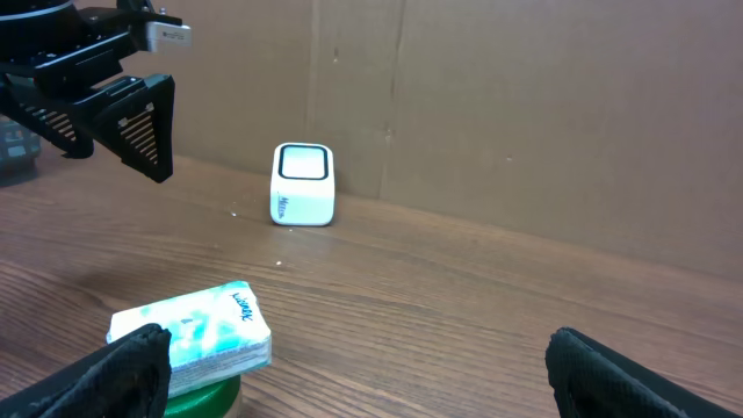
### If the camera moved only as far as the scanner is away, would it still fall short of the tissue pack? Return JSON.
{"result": "no"}

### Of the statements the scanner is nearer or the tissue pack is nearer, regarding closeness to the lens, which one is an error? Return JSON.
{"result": "the scanner is nearer"}

